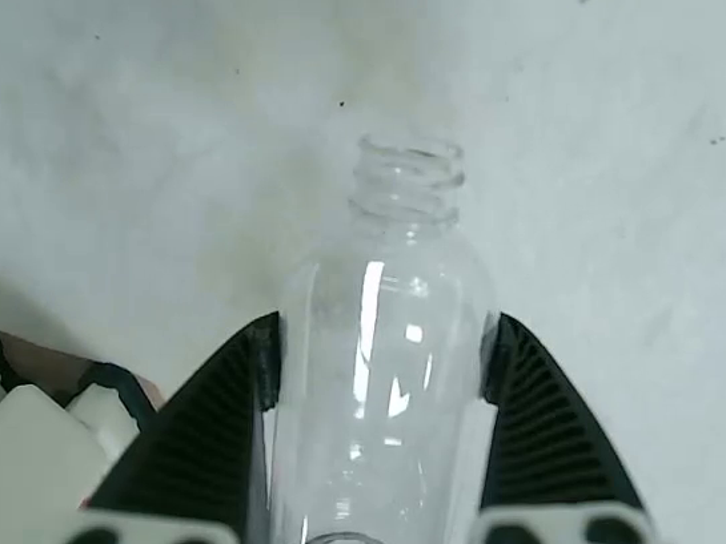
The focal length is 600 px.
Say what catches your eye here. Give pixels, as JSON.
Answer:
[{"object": "held bottle", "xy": [382, 395]}]

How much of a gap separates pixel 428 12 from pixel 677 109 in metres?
0.064

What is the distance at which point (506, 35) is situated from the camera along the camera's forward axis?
0.141 meters

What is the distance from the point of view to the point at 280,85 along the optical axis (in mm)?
157

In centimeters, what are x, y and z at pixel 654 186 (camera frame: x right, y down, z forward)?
(7.4, -2.2, 15.3)

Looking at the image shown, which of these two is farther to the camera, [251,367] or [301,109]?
[301,109]

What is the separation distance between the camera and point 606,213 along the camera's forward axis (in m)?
0.159

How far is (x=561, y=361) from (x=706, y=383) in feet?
0.140

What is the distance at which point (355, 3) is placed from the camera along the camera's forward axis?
14.3 cm

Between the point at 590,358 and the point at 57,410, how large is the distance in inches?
7.02

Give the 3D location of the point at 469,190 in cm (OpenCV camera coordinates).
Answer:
(2.9, -2.2, 16.2)

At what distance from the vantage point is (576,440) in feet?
0.316

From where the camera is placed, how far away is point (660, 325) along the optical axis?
0.173 metres

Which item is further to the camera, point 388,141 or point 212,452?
point 388,141

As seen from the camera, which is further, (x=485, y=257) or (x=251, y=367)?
(x=485, y=257)

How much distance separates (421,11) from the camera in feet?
0.465

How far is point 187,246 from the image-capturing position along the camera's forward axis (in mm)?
189

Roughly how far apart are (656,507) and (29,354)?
0.232 m
